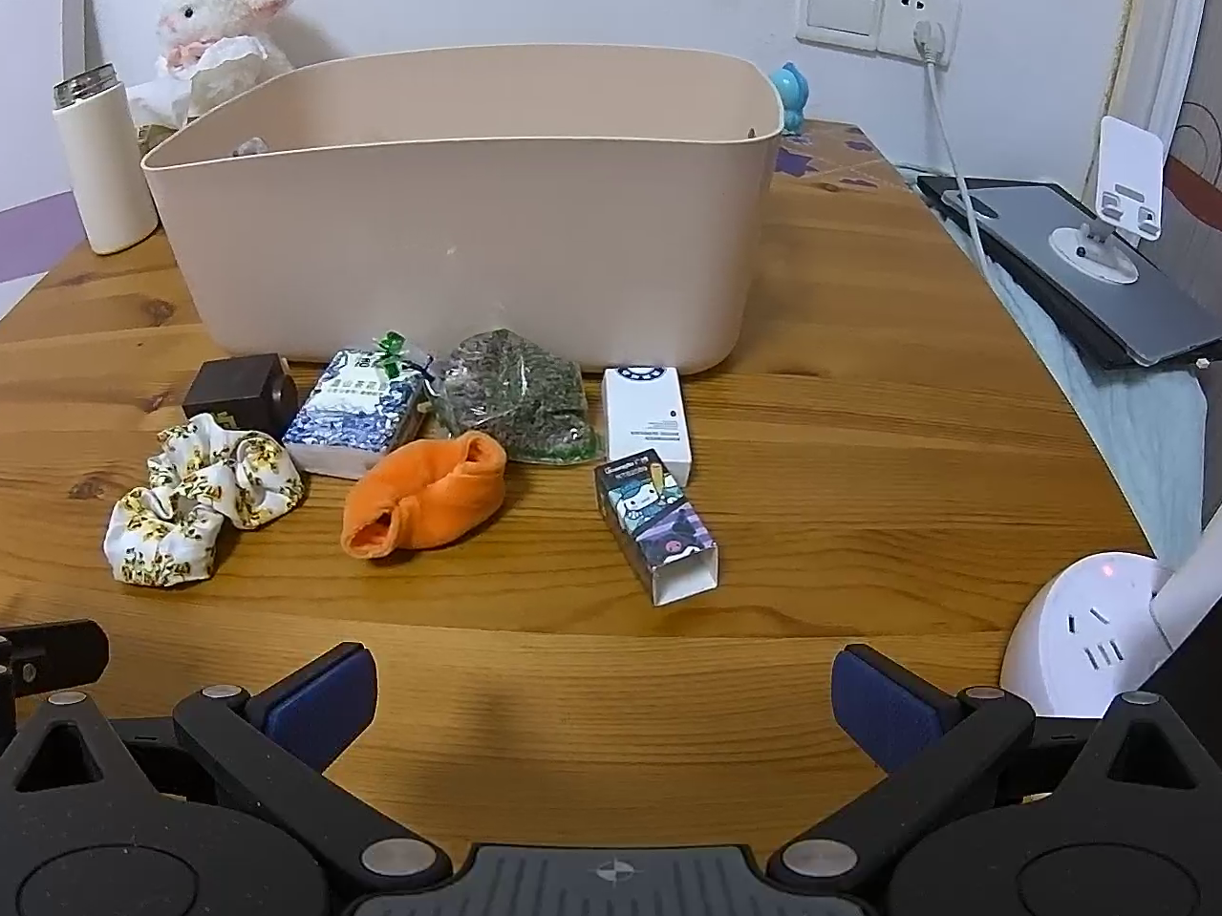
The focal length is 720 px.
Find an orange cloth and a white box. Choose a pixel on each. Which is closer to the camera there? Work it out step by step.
Orange cloth: pixel (428, 508), depth ~ 24.7 cm
White box: pixel (648, 417), depth ~ 28.8 cm
Depths: 24.7 < 28.8
Closer: orange cloth
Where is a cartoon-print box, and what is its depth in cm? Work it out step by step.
Pixel: (657, 537)
Edge pixels: (619, 458), (696, 594)
Size in the image = sqrt((696 - 619)**2 + (594 - 458)**2) = 156 px
Real size ~ 5.5 cm
Distance = focal length * real size / size in the image = 720 * 5.5 / 156 = 25.4 cm
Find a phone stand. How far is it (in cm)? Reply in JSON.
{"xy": [1097, 265], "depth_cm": 53.8}
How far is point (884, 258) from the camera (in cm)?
43.5
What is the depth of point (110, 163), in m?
0.416
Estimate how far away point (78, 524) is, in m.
0.261
